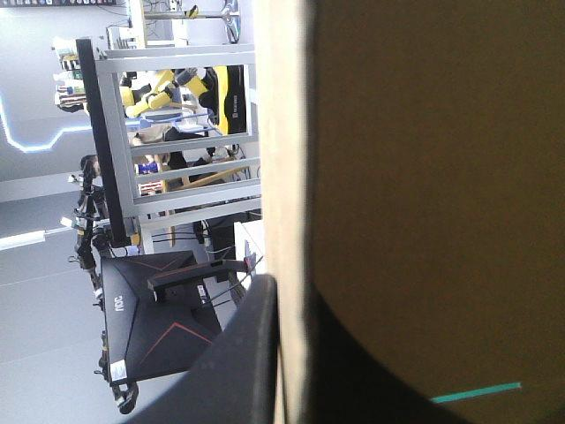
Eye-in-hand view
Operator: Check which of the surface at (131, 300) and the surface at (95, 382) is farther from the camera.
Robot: surface at (95, 382)
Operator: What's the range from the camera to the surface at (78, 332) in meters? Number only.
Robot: 3.27
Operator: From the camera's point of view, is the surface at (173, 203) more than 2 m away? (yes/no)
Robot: yes
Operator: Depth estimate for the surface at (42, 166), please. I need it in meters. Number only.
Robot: 4.22
